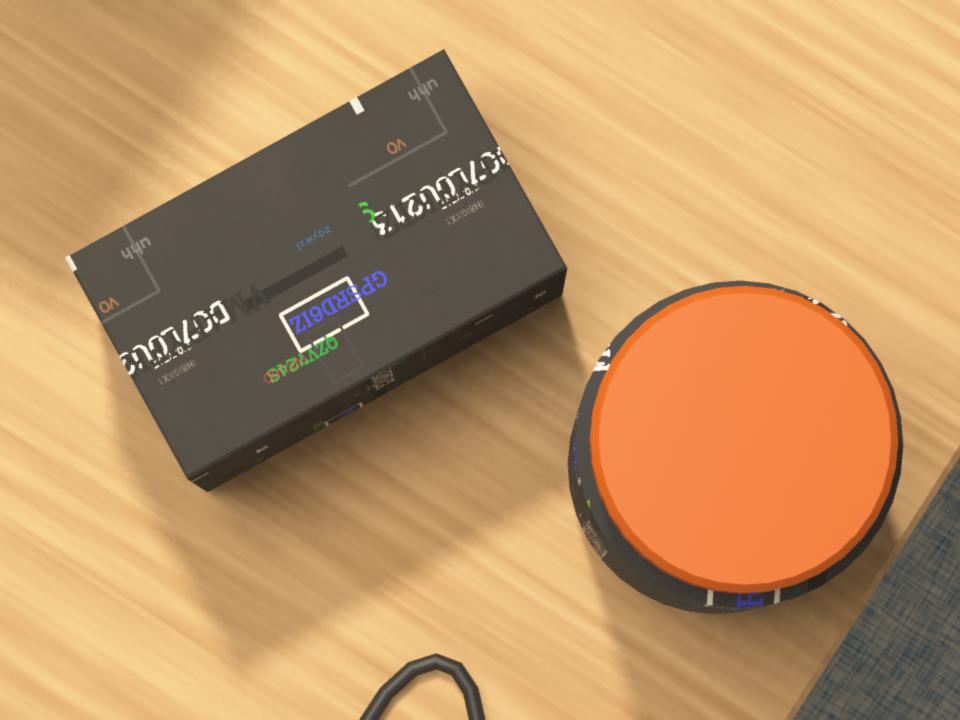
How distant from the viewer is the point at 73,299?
105.1 cm

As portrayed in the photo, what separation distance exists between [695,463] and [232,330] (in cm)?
13.6

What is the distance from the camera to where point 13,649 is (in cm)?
104.3

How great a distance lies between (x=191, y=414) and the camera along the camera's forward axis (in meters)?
0.976

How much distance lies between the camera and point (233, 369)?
977mm

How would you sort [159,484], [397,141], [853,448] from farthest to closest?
1. [159,484]
2. [397,141]
3. [853,448]

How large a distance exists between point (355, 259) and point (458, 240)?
2.8cm

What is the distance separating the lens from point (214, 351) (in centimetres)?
97.7

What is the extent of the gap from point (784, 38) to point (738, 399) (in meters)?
0.171

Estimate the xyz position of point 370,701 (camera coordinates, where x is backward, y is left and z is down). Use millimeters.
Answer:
(-1041, 31, 96)

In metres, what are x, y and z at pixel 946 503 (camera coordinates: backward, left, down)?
(-1.706, -0.215, 0.066)

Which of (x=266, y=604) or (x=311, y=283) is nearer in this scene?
(x=311, y=283)

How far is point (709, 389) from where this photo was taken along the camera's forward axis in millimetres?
922

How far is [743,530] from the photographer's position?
0.919m

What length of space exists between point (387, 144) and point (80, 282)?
8.9cm

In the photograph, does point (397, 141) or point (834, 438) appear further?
point (397, 141)

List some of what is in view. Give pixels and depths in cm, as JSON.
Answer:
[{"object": "box", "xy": [320, 272], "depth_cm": 97.9}]

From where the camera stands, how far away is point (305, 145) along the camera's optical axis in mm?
982
